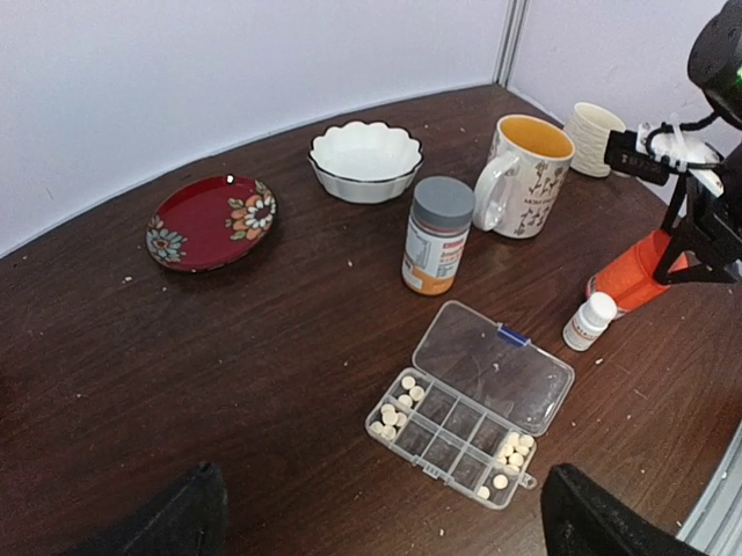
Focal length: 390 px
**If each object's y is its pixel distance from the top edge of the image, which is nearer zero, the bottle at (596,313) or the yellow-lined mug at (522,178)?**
the yellow-lined mug

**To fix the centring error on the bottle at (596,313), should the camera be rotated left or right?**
right

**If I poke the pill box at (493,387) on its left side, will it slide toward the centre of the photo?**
no

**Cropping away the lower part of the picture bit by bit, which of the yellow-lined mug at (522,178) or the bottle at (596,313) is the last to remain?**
the yellow-lined mug

